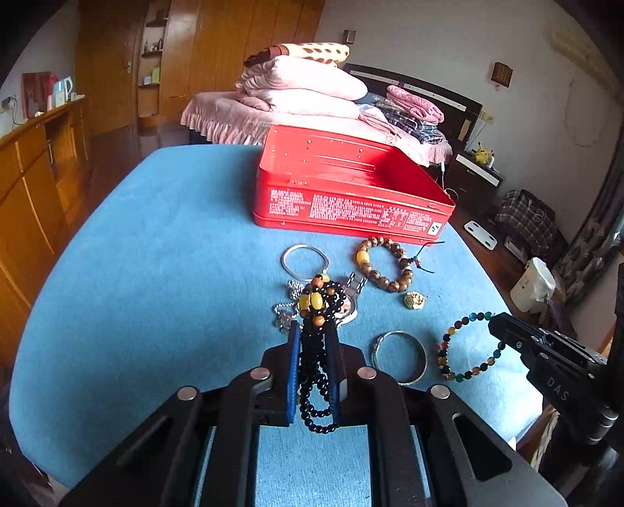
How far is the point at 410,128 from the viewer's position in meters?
1.44

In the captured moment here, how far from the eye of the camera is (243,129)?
3.349 feet

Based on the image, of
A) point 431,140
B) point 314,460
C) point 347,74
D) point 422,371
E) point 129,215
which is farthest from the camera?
point 431,140

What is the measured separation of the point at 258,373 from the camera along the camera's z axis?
0.08 meters

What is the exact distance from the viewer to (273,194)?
0.23 meters

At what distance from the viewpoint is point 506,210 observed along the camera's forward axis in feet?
5.03

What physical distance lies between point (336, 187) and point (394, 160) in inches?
10.07

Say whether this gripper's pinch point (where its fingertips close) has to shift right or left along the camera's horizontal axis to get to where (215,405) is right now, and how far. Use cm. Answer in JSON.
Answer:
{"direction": "left", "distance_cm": 3.2}

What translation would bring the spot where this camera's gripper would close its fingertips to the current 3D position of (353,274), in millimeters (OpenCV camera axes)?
(37, -27, 82)

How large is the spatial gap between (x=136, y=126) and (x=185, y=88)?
871 millimetres

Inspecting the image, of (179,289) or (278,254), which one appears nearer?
(179,289)

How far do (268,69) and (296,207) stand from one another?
108.7cm

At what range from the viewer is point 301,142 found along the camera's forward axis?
0.39m

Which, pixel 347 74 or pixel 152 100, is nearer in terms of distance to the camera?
pixel 347 74

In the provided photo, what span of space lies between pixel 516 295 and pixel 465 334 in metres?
1.37

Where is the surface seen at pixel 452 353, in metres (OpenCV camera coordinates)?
(0.128, 0.080, 0.181)

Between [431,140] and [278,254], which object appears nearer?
[278,254]

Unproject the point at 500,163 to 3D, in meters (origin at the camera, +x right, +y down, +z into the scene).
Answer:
(1.806, -0.975, 1.608)

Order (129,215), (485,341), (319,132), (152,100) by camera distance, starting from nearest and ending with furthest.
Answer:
(485,341)
(129,215)
(319,132)
(152,100)

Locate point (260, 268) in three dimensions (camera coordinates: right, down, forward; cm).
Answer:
(-4.7, 0.2, 21.4)

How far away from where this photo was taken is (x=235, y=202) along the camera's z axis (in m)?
0.28

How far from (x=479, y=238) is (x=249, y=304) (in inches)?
71.99

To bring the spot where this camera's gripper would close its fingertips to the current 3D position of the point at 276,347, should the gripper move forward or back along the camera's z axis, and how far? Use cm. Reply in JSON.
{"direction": "back", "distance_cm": 3.5}

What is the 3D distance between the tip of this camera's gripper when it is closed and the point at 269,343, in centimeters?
5.1

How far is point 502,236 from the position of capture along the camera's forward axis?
1.62 meters

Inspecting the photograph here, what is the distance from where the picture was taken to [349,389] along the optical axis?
73 mm

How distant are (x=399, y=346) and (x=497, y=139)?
251.6 cm
